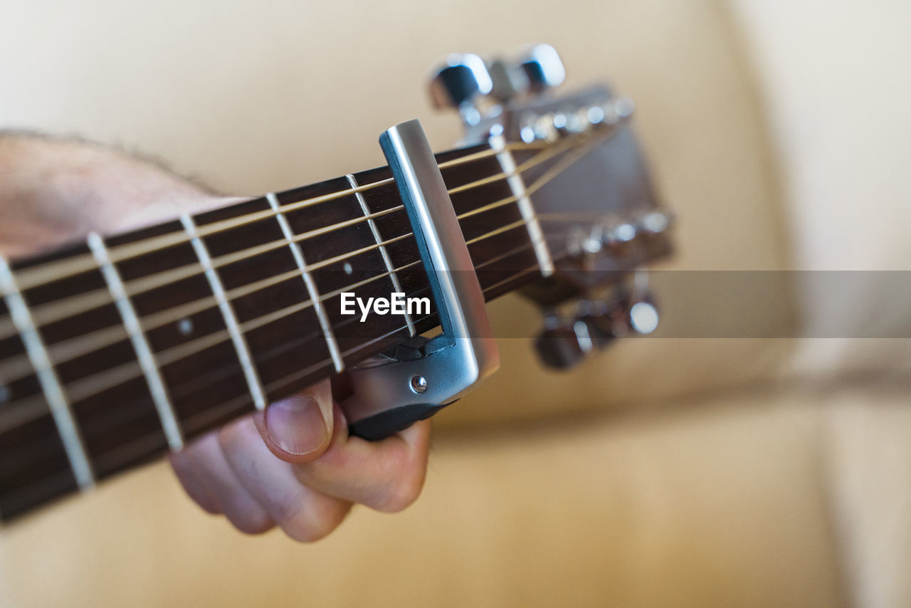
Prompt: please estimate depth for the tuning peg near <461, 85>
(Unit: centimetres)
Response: That's 27.1 centimetres.

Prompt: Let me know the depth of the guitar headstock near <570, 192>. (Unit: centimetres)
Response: That's 28.3 centimetres.

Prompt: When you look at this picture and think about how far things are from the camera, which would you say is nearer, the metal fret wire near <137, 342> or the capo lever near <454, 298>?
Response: The metal fret wire is nearer the lens.

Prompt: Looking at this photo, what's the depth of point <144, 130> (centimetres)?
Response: I'd say 32.2 centimetres.

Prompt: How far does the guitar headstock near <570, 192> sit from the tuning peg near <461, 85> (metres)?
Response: 0.054 metres

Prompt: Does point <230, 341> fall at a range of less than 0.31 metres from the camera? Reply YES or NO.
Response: YES.

